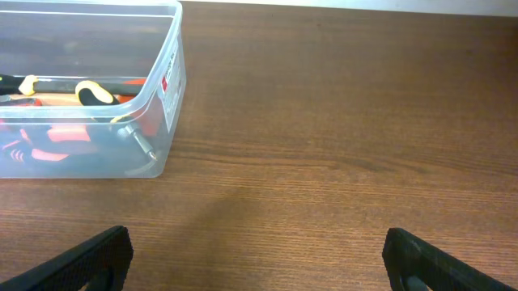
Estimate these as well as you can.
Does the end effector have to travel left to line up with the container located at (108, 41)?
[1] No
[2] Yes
[2]
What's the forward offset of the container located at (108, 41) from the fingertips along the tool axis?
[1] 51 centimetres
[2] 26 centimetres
[2]
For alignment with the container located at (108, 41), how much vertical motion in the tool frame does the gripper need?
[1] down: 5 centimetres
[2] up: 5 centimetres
[2]
